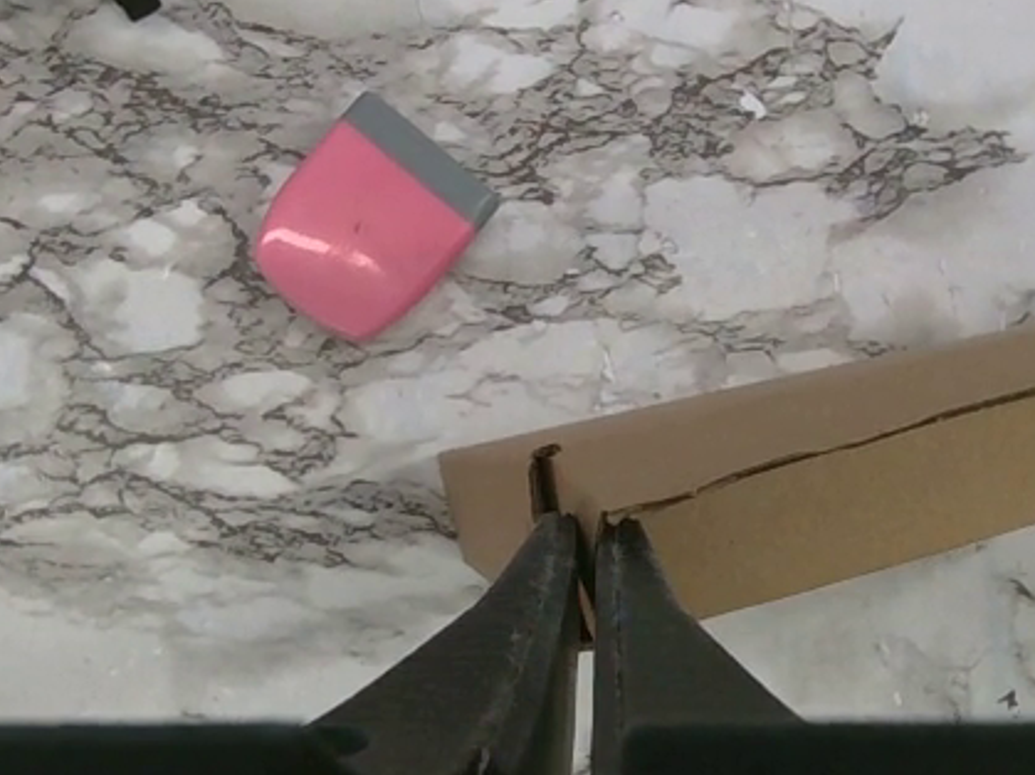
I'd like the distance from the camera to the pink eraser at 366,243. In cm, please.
25.7
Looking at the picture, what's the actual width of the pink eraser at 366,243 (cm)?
5.2
